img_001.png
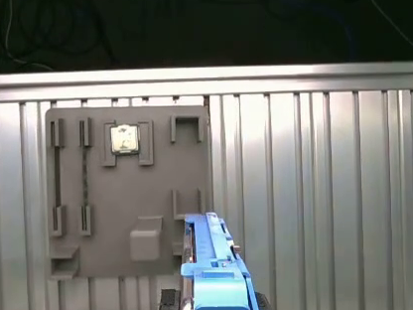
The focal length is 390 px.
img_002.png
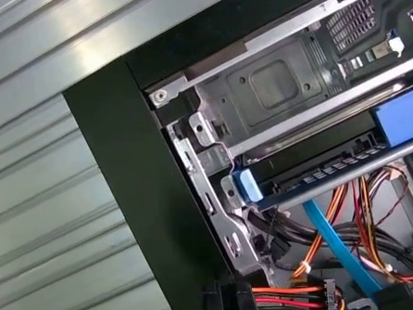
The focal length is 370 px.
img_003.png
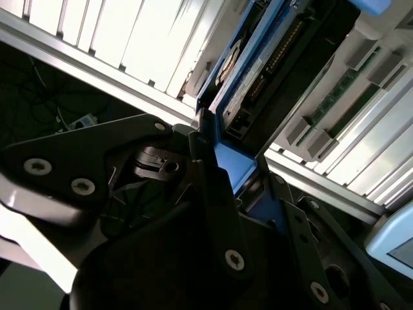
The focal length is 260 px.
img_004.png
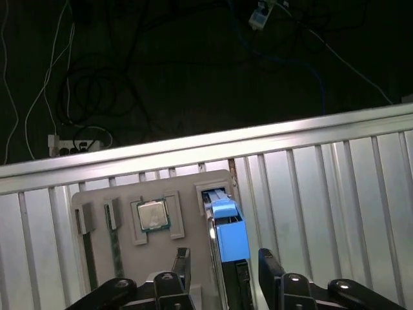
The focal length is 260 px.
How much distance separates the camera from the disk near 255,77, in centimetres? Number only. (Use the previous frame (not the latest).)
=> 12.1
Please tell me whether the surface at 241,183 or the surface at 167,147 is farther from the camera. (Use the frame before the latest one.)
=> surface at 241,183
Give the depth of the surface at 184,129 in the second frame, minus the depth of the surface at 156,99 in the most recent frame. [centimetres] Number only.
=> -98.8
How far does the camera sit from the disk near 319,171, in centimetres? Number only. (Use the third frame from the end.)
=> 18.6
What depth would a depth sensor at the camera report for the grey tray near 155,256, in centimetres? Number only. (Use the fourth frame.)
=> 32.5
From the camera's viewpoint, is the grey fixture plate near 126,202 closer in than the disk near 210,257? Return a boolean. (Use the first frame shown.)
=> False
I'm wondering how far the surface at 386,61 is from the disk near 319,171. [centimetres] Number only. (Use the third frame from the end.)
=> 9.5
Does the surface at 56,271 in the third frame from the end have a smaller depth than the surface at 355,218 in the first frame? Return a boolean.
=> True
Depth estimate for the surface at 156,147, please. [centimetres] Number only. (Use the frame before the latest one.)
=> 10.5
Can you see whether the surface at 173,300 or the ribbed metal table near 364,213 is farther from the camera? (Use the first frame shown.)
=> ribbed metal table near 364,213
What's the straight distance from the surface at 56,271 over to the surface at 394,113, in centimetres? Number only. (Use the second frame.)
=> 34.2
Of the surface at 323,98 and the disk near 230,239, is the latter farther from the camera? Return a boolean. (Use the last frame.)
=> False
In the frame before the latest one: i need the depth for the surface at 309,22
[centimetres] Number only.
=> 10.6
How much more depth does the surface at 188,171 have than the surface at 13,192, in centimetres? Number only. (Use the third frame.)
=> 3.9
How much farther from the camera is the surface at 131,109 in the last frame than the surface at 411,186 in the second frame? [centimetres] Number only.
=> 84.6
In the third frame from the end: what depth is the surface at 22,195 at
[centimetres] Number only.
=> 36.9
